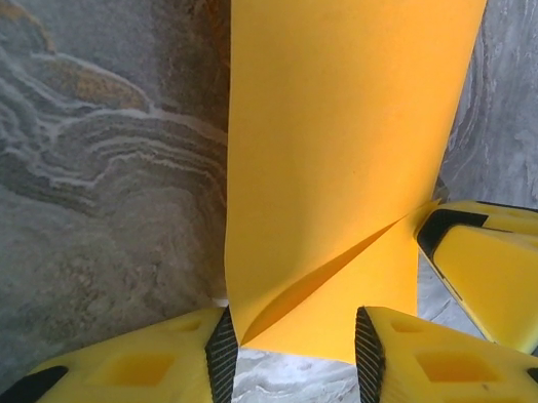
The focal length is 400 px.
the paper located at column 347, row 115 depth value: 4 in
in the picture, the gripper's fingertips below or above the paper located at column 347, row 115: below
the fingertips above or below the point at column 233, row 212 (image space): below
